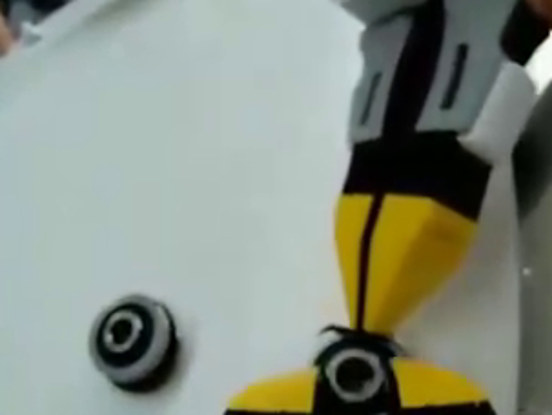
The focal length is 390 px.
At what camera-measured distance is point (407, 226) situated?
11.5 centimetres

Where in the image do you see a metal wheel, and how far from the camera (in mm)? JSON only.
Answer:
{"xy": [354, 372], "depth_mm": 122}

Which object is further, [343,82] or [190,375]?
[343,82]

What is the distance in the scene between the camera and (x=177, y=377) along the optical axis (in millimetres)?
157

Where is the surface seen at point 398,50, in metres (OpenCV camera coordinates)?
(0.044, -0.059, 0.131)

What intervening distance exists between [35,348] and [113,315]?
0.079 m

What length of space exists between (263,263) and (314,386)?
0.091 metres

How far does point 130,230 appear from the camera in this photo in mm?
226

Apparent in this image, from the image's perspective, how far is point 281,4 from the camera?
43.4 centimetres

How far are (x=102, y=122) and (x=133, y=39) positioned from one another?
0.221 metres

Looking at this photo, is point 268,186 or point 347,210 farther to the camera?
point 268,186

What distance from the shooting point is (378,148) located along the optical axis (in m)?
0.131

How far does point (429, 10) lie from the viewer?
0.124 m

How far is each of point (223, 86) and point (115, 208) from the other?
0.139m

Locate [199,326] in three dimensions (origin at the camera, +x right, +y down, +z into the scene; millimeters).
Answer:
(-37, 55, 172)

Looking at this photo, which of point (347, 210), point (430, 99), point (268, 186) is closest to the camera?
point (430, 99)

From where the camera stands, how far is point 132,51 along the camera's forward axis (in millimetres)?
446

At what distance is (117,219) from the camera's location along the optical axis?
23.5cm
